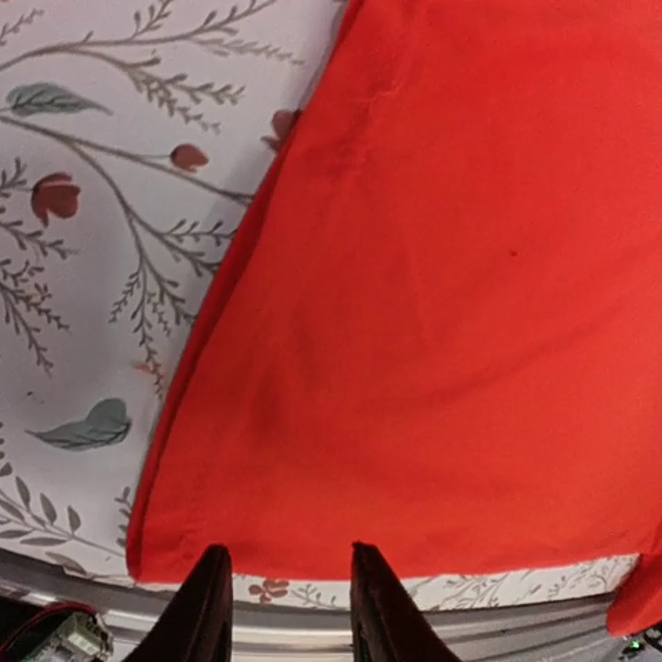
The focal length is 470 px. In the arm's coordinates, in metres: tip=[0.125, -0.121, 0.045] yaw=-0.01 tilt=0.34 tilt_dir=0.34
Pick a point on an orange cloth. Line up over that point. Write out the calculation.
Orange cloth: at (461, 355)
Spot straight below the gripper: (246, 463)
Gap right in the picture ~ 0.069 m
Gap up in the picture ~ 0.025 m
Picture right, in the arm's axes = (cos(yaw), sin(yaw)) = (cos(-0.01), sin(-0.01)) = (1.000, -0.010)
Picture up, in the arm's axes = (-sin(yaw), cos(yaw)) = (0.010, 1.000)
Move = gap right * picture right + gap up * picture up = 0.069 * (1.000, -0.010) + 0.025 * (0.010, 1.000) = (0.069, 0.024) m
New position = tip + move = (0.125, -0.121) + (0.069, 0.024) = (0.194, -0.097) m
Distance to move = sqrt(0.069**2 + 0.024**2) = 0.073 m
Lined up before the move (within 0.02 m)? 0.073 >= 0.02, so no
